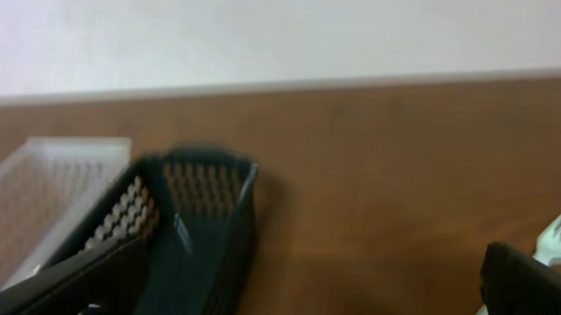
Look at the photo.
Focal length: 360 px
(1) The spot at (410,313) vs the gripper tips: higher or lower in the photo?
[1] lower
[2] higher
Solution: [1]
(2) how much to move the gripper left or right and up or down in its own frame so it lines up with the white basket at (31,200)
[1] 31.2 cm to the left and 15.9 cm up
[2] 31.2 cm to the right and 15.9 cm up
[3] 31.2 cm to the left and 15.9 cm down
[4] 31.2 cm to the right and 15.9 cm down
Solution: [3]
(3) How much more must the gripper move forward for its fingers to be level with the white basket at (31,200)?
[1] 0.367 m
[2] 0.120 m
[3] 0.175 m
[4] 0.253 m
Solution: [4]
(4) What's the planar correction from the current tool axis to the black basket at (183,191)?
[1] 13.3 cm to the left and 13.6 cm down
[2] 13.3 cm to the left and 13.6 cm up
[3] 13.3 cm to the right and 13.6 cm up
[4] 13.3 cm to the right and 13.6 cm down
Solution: [1]
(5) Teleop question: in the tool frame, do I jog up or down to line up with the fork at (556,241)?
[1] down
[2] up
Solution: [1]
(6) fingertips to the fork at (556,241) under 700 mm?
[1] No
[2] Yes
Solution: [2]
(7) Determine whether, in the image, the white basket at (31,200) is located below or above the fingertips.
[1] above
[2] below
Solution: [1]
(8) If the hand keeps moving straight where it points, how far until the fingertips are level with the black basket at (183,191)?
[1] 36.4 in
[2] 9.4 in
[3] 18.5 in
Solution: [2]
